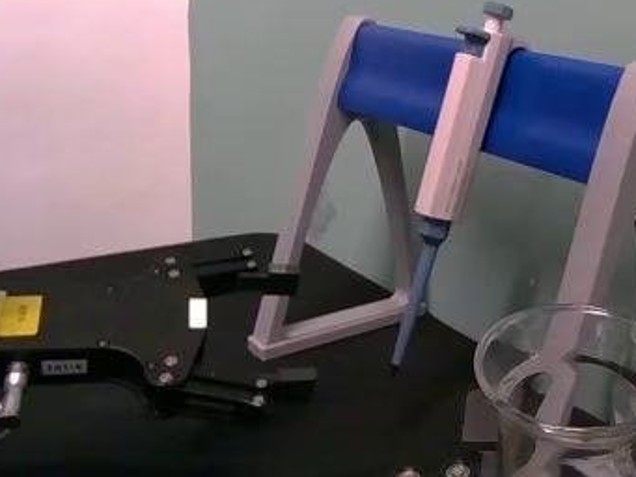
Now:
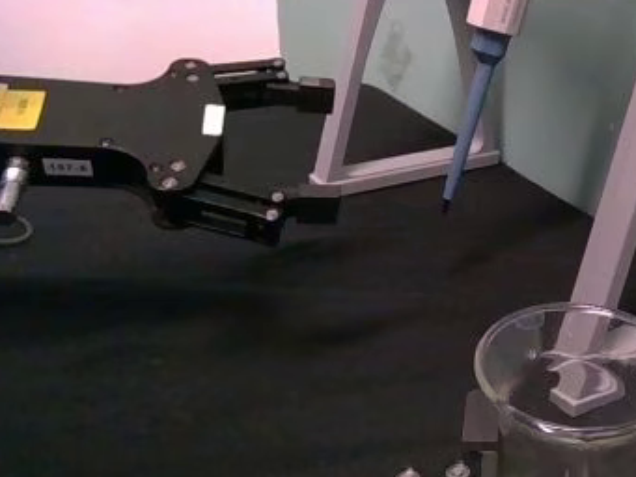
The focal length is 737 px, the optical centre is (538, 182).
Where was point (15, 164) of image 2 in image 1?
[17, 369]
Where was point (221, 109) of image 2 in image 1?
[203, 301]
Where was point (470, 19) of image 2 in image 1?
[419, 208]
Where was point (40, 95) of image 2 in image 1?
[37, 300]
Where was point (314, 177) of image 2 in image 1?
[254, 340]
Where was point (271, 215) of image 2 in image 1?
[258, 401]
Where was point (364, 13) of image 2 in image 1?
[307, 189]
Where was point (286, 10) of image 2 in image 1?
[201, 160]
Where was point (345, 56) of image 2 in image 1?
[288, 227]
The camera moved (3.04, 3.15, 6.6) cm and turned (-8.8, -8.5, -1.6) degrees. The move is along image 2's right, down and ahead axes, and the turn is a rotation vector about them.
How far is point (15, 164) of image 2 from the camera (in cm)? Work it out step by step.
Match in image 1: (17, 369)
Lens distortion: too large to triangulate
Estimated depth ~ 29.5 cm
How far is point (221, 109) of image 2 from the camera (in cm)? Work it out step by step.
Match in image 1: (203, 301)
Lens distortion: small
Corrected for the turn = (203, 301) rotated by (8.8, 8.5, 1.6) degrees = (329, 176)
Parallax in x = 329 - 221 = 108 px
Pixels from centre = 329 - 538 = -209 px
Depth = (focal length * move right - pixels from centre * move ahead) / parallax = (737 * 3.04 - (-209) * 6.6) / 108 = (2240.48 - (-1379.4)) / 108 = 3619.88 / 108 = 33.5 cm
